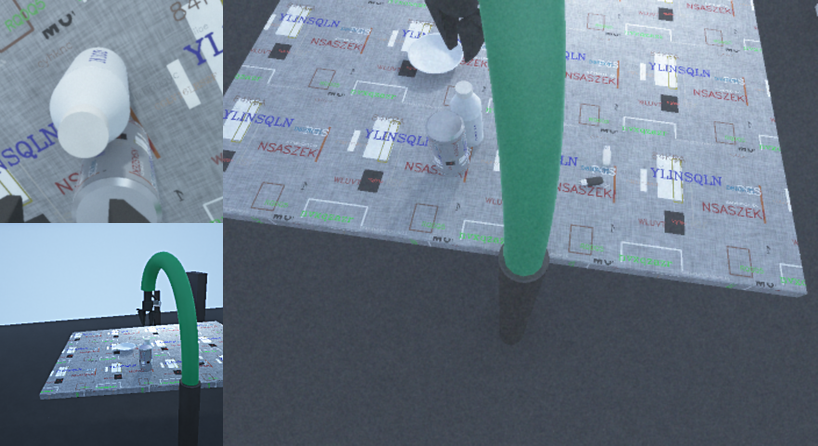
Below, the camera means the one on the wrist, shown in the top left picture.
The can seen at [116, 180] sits eight inches from the camera.
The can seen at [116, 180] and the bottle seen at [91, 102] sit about two inches from each other.
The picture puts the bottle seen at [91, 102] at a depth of seven inches.
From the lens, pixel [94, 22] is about eleven inches away.
